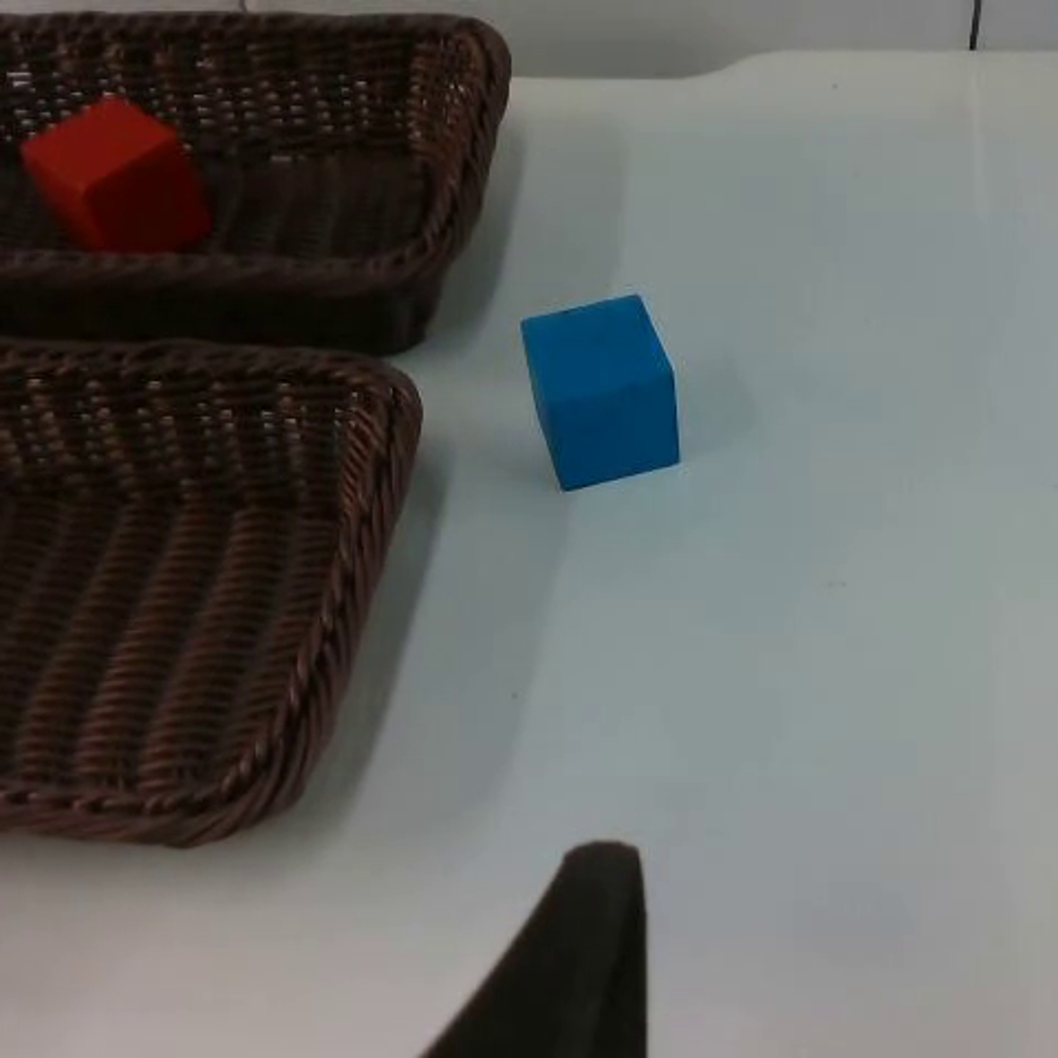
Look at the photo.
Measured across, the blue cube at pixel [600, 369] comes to 5.1 centimetres.
